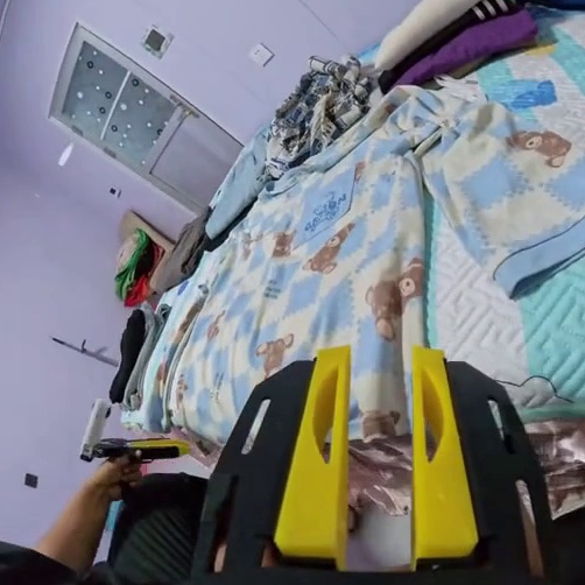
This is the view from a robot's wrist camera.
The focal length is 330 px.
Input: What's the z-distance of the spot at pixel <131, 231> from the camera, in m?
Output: The depth is 2.80 m.
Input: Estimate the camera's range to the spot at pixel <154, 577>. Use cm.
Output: Somewhere near 37 cm.
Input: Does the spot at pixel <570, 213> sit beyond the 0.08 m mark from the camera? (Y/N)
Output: Y.
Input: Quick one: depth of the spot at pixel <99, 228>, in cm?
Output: Roughly 279 cm from the viewpoint.
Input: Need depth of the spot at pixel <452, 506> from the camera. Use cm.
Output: Maybe 5 cm.
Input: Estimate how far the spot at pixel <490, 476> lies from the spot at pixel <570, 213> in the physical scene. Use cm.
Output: About 25 cm, straight-line.
